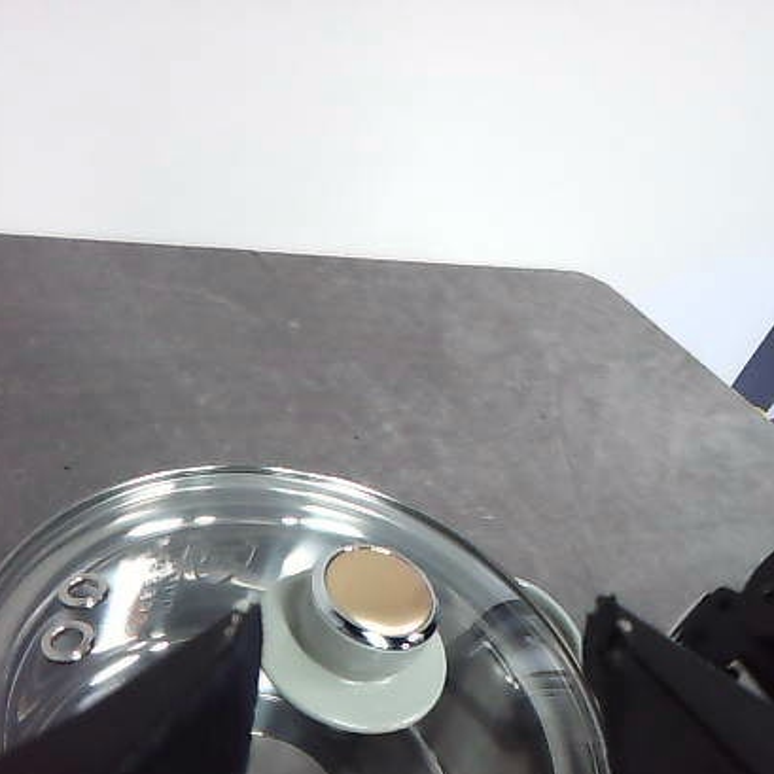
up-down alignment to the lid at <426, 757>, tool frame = Down 0.181 m.
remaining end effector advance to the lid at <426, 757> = 0.188 m.
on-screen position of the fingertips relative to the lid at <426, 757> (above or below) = Above.
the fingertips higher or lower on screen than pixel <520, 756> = Higher.
